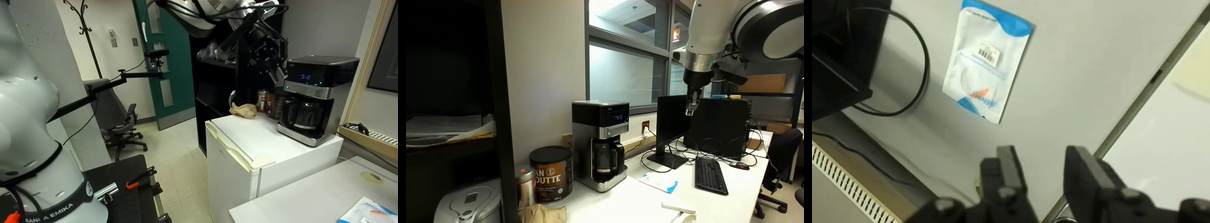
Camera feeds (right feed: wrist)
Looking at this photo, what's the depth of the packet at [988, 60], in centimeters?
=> Maybe 74.9 cm.
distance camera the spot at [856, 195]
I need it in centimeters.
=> Its depth is about 85.6 cm.
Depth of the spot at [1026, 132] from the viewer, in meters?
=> The depth is 0.760 m.
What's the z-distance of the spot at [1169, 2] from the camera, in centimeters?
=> Maybe 58.2 cm.
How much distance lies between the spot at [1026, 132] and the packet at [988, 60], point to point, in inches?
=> approx 5.7 in
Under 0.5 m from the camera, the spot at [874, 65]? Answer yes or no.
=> no
